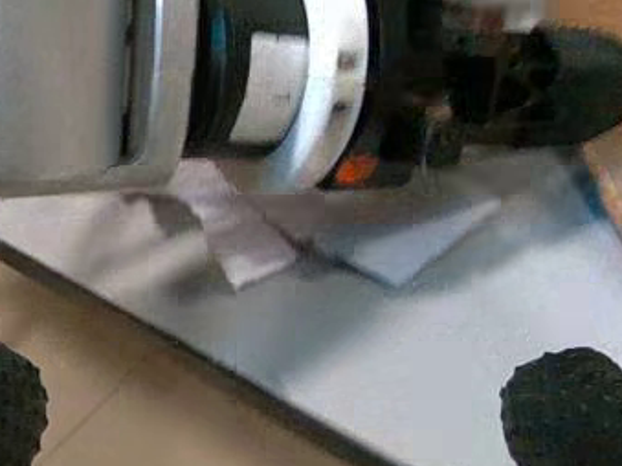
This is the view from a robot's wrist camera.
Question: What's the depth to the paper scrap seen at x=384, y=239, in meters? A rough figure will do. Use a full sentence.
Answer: The depth of the paper scrap seen at x=384, y=239 is 0.21 meters.

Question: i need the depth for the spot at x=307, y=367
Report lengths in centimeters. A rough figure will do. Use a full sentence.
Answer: The camera is separated from the spot at x=307, y=367 by 18 centimeters.

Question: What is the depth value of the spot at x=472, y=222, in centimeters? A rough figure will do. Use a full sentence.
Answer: The estimated depth of the spot at x=472, y=222 from the camera is 21 centimeters.

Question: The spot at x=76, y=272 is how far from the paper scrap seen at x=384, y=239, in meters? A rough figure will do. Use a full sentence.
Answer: The Euclidean distance from the paper scrap seen at x=384, y=239 to the spot at x=76, y=272 measures 0.10 meters.

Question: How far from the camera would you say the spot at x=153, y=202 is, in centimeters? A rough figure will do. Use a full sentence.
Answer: In camera coordinates, the spot at x=153, y=202 has a depth of 25 centimeters.

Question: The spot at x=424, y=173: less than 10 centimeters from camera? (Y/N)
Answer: N

